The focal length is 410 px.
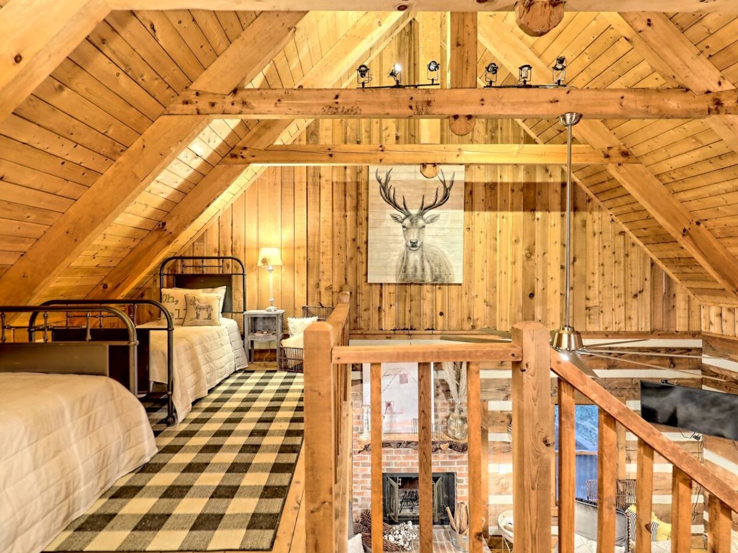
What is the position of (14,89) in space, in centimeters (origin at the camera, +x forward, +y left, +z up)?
(159, 141, 74)

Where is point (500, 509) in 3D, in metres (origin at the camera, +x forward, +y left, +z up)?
(4.84, -1.54, -2.74)

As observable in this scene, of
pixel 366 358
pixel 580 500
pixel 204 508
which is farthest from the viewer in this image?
pixel 580 500

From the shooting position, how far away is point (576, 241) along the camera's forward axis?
198 inches

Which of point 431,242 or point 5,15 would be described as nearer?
point 5,15

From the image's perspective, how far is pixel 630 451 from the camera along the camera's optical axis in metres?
5.08

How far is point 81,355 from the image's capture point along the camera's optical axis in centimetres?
217

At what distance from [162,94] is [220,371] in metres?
2.43

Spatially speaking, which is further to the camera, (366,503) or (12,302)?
(366,503)

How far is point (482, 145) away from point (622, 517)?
12.8 feet

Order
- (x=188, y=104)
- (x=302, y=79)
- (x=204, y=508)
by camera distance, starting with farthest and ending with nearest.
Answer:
1. (x=302, y=79)
2. (x=188, y=104)
3. (x=204, y=508)

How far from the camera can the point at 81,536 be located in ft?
5.51

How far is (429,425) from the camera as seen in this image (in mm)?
1435

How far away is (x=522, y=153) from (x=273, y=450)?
318 cm

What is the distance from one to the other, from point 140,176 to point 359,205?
9.18 ft

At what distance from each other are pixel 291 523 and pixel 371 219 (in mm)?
3635

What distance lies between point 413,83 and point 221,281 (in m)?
3.33

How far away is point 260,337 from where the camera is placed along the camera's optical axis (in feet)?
14.5

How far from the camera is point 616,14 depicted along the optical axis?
8.57ft

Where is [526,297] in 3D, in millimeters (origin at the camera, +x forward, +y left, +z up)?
(5014, -1911, -257)

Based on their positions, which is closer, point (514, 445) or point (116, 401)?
point (514, 445)

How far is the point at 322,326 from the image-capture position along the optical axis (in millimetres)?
1279

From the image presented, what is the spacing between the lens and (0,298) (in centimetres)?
268
